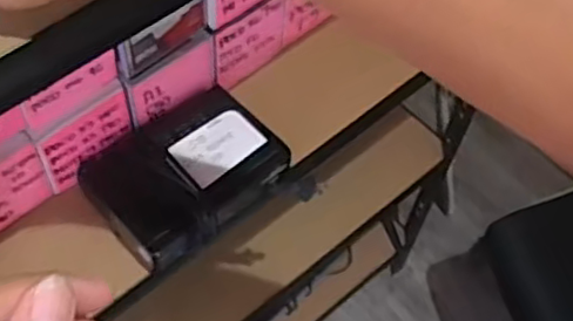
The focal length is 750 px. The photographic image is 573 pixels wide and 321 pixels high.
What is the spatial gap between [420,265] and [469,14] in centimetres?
134.5

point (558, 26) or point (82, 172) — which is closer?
point (558, 26)

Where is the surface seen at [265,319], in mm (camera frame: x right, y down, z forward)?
(-36, 275, 1286)

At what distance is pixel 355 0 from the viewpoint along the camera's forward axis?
313 millimetres

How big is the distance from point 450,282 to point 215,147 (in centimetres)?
102.5

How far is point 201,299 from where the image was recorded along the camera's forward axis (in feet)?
3.357

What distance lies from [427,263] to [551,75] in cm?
133.8

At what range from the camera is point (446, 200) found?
160.4 centimetres

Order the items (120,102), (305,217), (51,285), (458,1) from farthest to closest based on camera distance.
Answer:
(305,217), (120,102), (458,1), (51,285)

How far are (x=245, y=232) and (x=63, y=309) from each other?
824mm

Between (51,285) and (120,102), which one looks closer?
(51,285)

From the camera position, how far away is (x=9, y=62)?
1.257 feet

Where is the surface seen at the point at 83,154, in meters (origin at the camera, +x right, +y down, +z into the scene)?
(-0.189, -0.006, 0.689)

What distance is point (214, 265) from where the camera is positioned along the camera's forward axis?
1.056 metres

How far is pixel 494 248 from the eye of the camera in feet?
3.593

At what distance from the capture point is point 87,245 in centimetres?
68.1

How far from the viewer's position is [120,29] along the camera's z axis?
0.413 metres

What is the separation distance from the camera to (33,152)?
643 mm

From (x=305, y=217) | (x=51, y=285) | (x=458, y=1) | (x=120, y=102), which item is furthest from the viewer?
(x=305, y=217)

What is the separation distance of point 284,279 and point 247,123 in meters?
0.373

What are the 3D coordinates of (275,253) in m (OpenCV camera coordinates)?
(-0.016, 0.133, 1.062)

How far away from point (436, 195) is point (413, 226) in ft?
0.640

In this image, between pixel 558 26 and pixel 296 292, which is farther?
pixel 296 292
